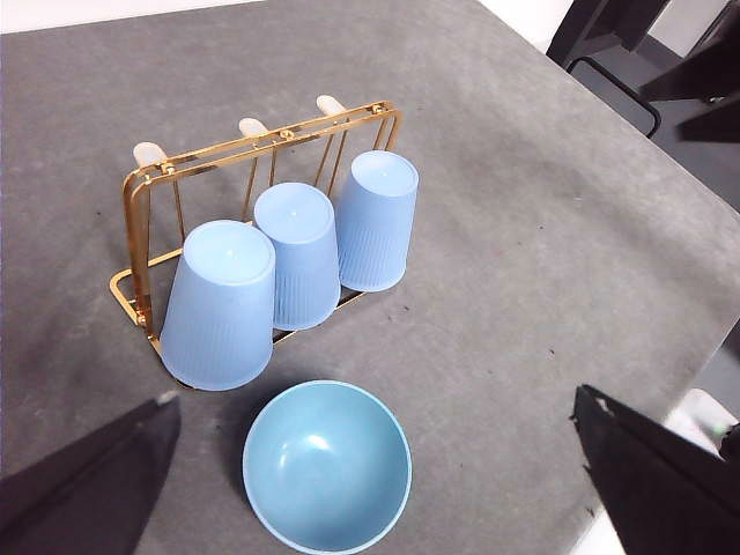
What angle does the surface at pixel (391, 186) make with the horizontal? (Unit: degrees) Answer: approximately 3°
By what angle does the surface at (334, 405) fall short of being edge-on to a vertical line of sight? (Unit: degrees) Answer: approximately 32°
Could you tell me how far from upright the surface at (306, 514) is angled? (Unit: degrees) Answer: approximately 68°
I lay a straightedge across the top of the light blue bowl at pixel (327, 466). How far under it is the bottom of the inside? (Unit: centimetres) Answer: approximately 4.0 centimetres
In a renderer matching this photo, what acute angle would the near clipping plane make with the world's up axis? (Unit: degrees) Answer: approximately 50°
